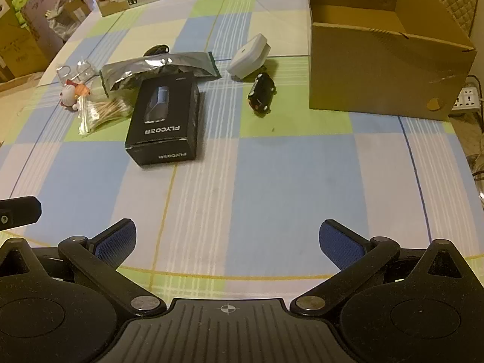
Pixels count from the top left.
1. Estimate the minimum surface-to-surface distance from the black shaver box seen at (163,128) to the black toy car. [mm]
64 millimetres
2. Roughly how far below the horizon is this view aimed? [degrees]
60 degrees
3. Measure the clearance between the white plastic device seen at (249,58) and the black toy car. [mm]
14 millimetres
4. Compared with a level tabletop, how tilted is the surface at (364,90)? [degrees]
90 degrees
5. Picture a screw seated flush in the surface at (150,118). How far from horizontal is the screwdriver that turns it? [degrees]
89 degrees
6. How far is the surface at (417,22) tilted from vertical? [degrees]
2 degrees
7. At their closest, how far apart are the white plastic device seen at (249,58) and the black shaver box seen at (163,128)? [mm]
58 millimetres
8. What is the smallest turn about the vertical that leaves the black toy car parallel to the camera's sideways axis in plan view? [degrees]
71 degrees
